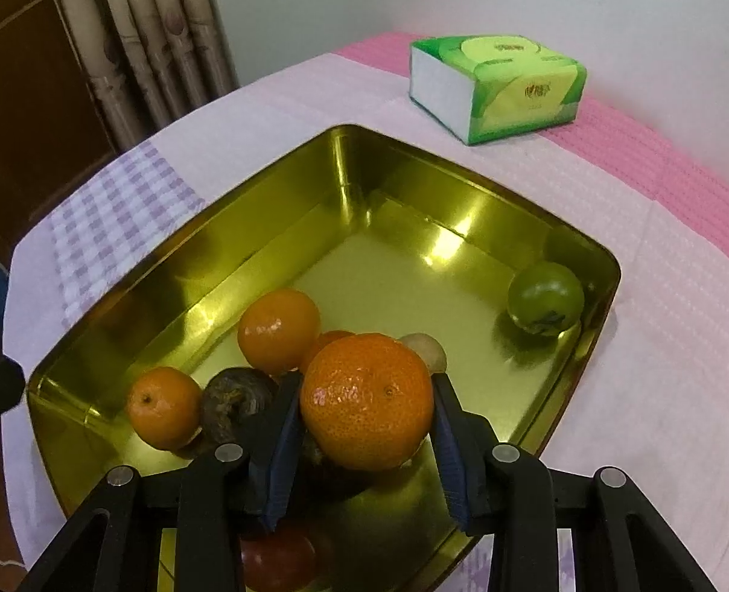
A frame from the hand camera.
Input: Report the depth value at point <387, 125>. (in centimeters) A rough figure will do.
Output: about 28 centimeters
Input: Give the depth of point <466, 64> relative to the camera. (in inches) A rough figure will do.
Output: about 9 inches
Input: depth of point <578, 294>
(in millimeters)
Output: about 147 millimeters
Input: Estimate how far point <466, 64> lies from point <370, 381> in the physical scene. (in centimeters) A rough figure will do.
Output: about 24 centimeters
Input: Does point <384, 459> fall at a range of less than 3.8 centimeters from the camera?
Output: no
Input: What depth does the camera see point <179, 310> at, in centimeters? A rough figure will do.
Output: about 19 centimeters
